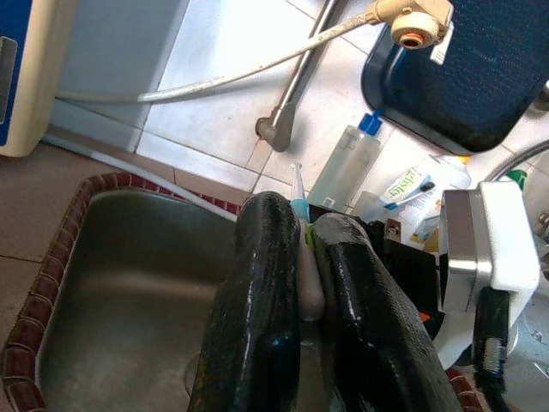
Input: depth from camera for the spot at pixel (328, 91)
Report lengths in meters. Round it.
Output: 0.54
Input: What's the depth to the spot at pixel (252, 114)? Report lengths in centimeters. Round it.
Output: 51
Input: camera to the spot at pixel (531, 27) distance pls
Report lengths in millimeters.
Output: 513
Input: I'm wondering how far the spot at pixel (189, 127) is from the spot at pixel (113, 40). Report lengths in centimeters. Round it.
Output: 14
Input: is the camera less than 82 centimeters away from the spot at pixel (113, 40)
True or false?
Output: True
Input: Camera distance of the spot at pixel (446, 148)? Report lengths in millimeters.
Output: 599
